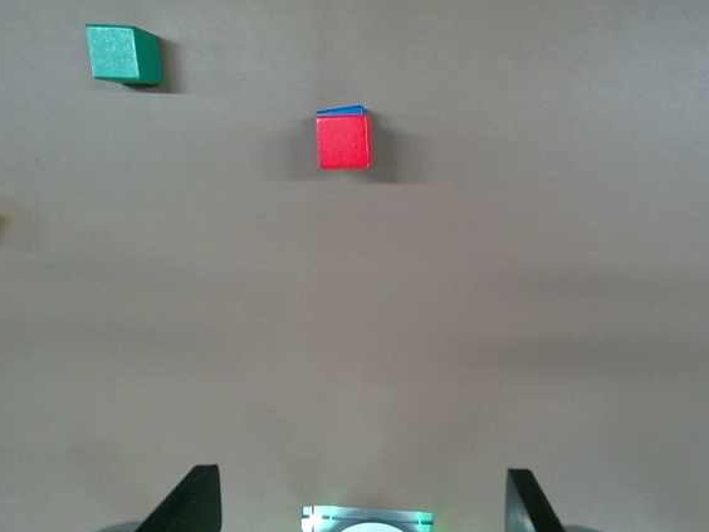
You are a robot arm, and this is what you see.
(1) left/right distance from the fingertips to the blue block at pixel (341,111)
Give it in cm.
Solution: 4.7 centimeters left
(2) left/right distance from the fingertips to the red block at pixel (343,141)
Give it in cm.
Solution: 4.4 centimeters left
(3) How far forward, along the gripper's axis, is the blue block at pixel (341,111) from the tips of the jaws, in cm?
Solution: 37.1 centimeters
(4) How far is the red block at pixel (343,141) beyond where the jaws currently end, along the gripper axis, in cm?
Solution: 36.1 centimeters
